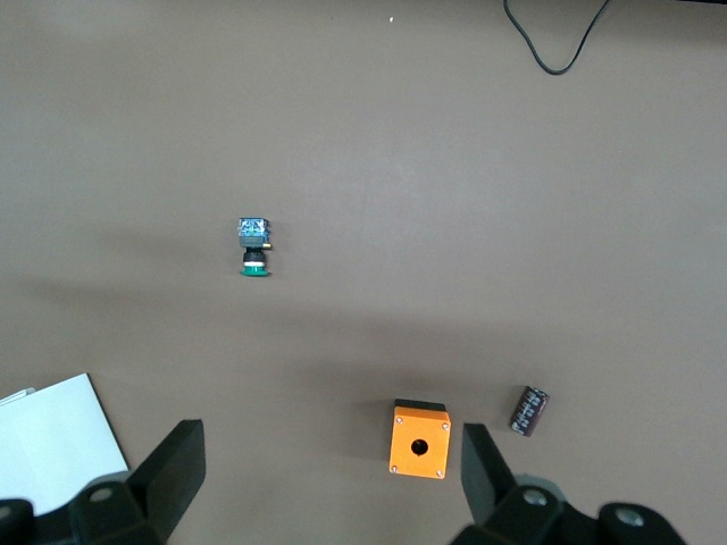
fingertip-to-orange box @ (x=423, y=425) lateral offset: 3.4 in right
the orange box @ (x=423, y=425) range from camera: 22.2 in
